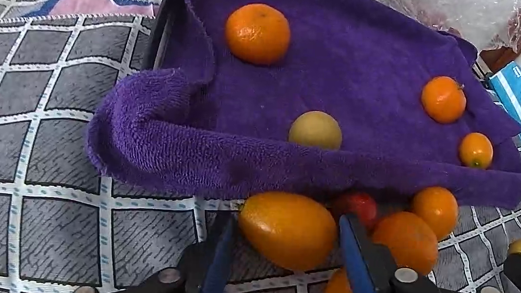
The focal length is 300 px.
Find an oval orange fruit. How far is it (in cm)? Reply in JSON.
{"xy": [258, 35], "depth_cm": 16.4}
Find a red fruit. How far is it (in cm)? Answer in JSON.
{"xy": [359, 204], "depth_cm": 13.4}
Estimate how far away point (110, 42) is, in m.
0.143
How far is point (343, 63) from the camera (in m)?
0.229
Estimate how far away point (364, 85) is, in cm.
22.3
